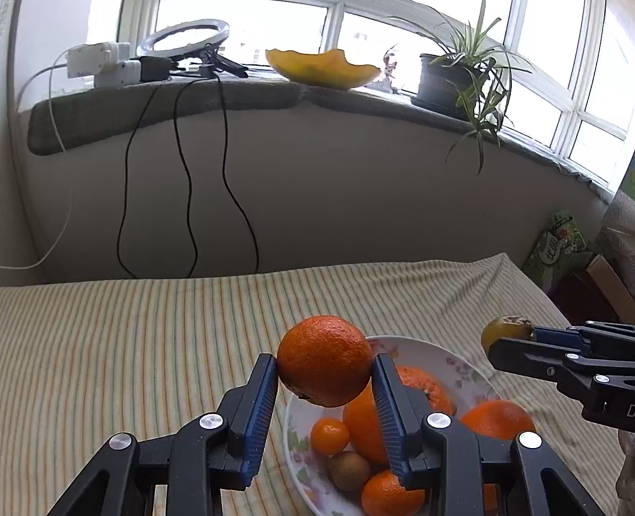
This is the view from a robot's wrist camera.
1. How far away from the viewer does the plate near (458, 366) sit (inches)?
Approx. 9.4 in
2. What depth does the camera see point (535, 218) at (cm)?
Approx. 68.5 cm
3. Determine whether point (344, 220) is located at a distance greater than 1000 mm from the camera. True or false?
False
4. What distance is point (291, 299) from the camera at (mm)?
Approx. 320 mm
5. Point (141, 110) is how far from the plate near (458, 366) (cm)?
Approx. 47.4 cm
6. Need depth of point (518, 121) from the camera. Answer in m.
Approx. 1.368 m
